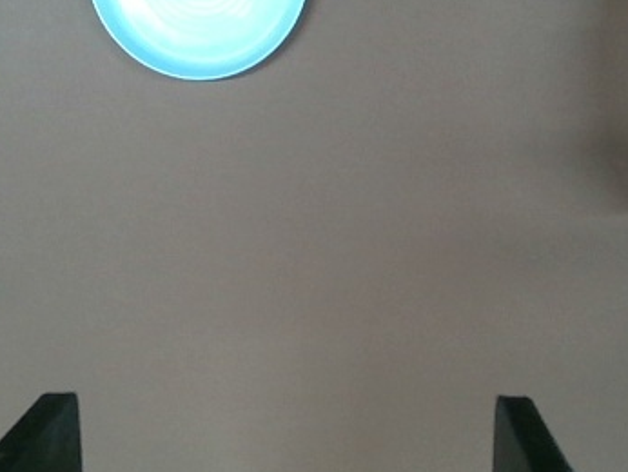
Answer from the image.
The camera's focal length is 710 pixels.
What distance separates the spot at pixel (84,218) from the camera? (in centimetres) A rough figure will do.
The spot at pixel (84,218) sits about 64 cm away.
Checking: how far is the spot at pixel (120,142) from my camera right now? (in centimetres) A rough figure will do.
Close to 62 cm.
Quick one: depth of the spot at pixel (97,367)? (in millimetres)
Close to 672 mm.
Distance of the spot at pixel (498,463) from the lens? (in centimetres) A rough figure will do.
15 cm, roughly.
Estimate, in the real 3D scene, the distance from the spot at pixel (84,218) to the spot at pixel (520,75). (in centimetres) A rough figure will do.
They're about 40 cm apart.
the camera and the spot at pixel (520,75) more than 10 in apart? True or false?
true
